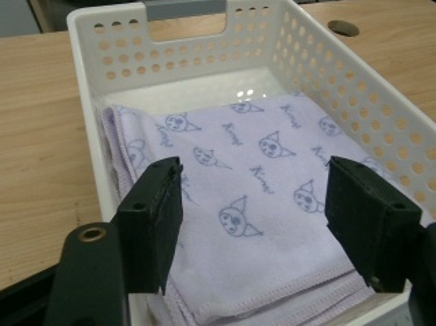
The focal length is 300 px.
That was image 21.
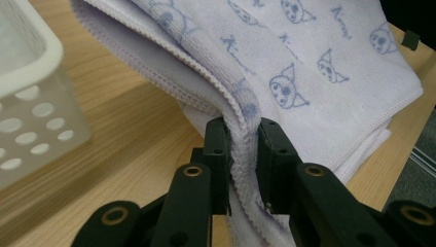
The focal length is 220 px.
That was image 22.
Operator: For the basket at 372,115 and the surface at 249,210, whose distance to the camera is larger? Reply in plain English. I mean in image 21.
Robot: Of the basket at 372,115 and the surface at 249,210, the camera is farther from the basket at 372,115.
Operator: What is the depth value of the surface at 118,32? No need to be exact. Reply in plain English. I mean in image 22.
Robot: By my estimate, the surface at 118,32 is 9 cm from the camera.
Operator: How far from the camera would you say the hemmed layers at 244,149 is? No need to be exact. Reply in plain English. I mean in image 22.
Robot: The distance from the camera to the hemmed layers at 244,149 is 9 cm.
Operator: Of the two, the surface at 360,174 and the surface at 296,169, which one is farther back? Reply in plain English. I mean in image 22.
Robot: In terms of distance to the camera, between the surface at 360,174 and the surface at 296,169 the larger belongs to the surface at 360,174.
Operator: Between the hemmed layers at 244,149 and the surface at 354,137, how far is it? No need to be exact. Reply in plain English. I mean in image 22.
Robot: The hemmed layers at 244,149 lie at a distance from the surface at 354,137 of about 11 cm.
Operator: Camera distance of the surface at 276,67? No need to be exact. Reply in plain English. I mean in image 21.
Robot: Seen from the camera, the surface at 276,67 lies at a depth of 34 cm.
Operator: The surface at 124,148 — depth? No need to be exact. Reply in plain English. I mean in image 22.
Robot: Seen from the camera, the surface at 124,148 lies at a depth of 17 cm.
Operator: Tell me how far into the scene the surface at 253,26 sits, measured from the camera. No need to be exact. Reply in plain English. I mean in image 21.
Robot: The depth at the surface at 253,26 is 31 cm.
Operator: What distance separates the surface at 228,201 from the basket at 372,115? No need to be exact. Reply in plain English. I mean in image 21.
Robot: The surface at 228,201 and the basket at 372,115 are 14 cm apart.
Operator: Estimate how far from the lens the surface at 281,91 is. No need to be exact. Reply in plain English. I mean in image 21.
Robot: Measured from the camera, the surface at 281,91 is 33 cm away.
